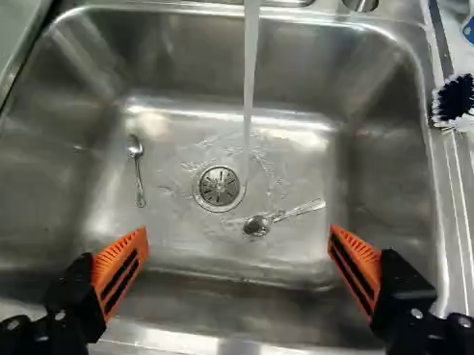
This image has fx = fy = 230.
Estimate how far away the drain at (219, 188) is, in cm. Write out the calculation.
True span ≈ 9.9 cm
Opposite edges: (194, 196), (239, 182)
Apparent span = √((239 - 194)² + (196 - 182)²) = 47 px
Depth = focal length · true span / apparent span = 230 · 9.9 / 47 = 48.4 cm
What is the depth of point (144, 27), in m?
0.362
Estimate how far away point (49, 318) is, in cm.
10.1
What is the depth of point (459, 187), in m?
0.257
